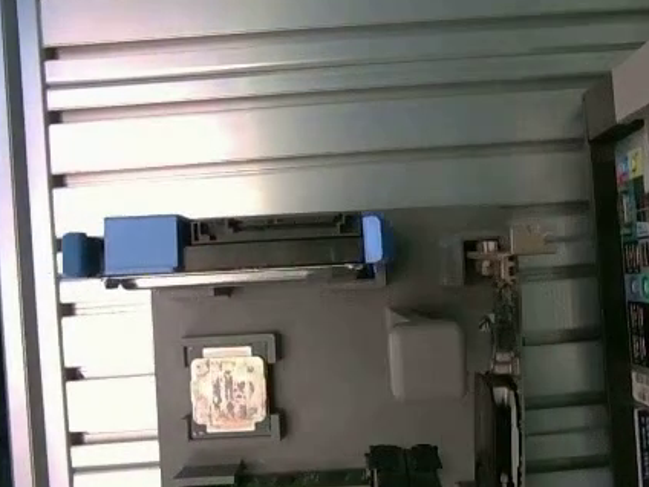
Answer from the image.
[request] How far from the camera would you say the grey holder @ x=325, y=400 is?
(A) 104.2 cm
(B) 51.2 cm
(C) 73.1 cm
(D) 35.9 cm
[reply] D
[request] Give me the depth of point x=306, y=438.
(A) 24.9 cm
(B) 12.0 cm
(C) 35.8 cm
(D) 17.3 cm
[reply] C
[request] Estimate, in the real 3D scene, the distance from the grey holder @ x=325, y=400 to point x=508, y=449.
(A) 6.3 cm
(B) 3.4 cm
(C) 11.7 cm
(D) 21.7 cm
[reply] C
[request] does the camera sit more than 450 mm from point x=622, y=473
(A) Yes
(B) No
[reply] B
